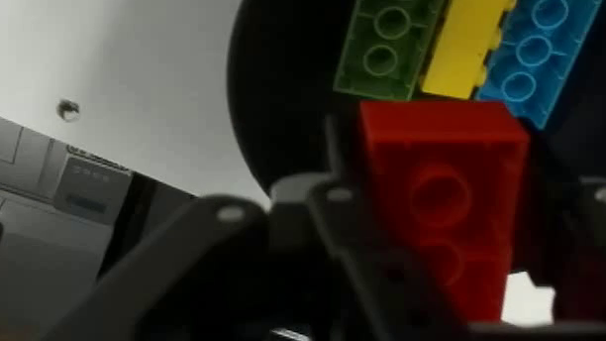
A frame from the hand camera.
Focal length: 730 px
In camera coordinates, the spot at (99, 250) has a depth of 42 inches.
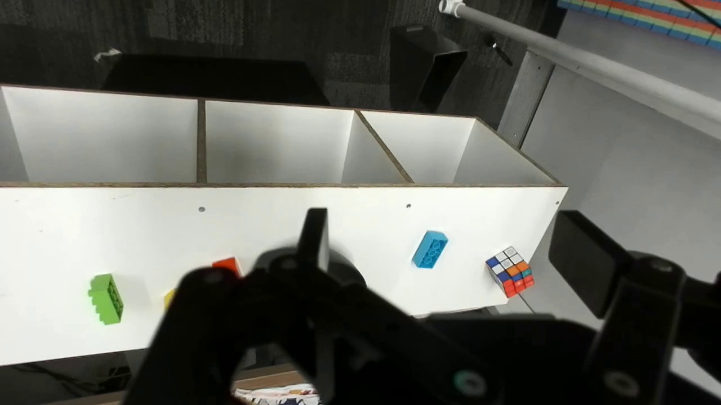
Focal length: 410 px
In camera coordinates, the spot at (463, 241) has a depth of 28 inches.
